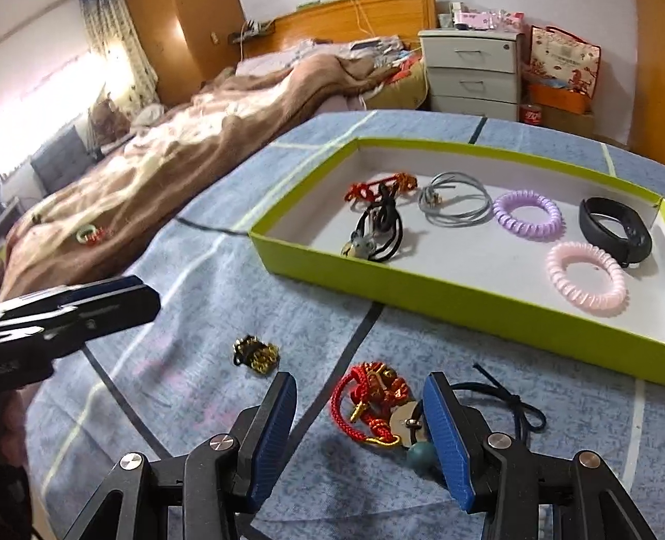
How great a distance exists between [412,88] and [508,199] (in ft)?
3.780

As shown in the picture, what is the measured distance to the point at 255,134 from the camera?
69.9 centimetres

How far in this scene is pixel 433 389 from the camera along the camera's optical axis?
3.97 inches

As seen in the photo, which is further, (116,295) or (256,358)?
(256,358)

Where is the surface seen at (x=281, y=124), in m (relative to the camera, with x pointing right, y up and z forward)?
(-0.125, 0.349, 0.700)

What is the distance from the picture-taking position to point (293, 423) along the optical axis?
0.446 feet

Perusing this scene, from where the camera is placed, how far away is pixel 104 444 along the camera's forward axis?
14.4cm

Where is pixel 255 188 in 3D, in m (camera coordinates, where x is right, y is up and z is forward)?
(-0.081, 0.086, 0.320)

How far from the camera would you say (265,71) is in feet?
5.223

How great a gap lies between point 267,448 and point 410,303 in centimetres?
10.4

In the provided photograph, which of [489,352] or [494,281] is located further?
[494,281]

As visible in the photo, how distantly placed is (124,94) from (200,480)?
291.6cm

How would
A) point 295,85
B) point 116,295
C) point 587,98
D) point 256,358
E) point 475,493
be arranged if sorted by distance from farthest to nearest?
point 587,98 → point 295,85 → point 256,358 → point 116,295 → point 475,493

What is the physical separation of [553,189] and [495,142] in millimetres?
110

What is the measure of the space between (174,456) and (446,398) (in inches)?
5.59

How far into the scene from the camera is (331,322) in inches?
6.91

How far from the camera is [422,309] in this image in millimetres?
156

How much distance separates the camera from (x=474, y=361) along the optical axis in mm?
136

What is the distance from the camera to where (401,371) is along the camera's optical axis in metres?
0.142

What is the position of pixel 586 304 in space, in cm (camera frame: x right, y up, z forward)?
(13.8, -1.5, 13.2)

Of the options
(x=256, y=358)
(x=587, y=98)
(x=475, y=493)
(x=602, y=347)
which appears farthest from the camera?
(x=587, y=98)

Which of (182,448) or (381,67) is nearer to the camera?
(182,448)

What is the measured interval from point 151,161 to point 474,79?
46.84 inches
